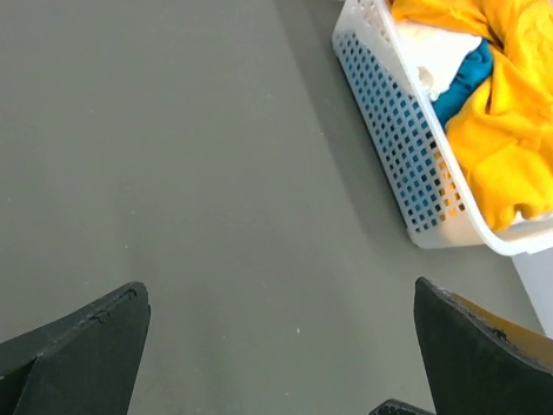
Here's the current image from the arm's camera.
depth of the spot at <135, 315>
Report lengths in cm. 13.4 centimetres
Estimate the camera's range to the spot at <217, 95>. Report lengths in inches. 17.0 inches
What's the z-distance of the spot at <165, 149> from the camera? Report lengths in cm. 38.0 centimetres
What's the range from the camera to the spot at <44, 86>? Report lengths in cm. 34.9 centimetres
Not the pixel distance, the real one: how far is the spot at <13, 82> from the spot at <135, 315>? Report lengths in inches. 11.1 inches
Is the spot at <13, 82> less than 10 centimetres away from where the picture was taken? No
